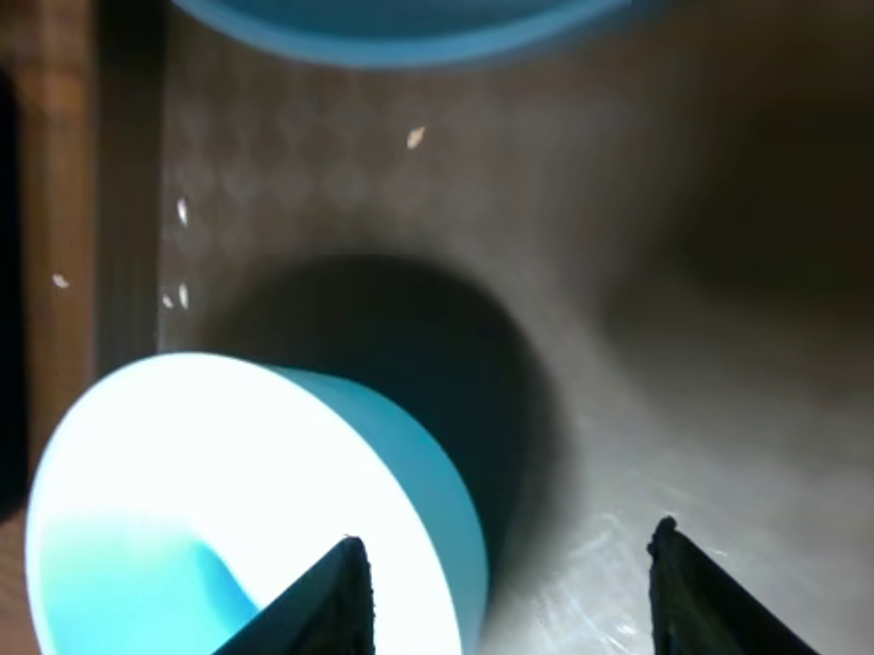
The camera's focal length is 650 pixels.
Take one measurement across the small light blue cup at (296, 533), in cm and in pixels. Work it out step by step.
True size: about 11.5 cm
Edges: (28, 533), (481, 533)
Apparent size = 481 - 28 = 453 px
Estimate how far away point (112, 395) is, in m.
0.151
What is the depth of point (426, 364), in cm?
17.1
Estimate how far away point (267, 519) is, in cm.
18.8
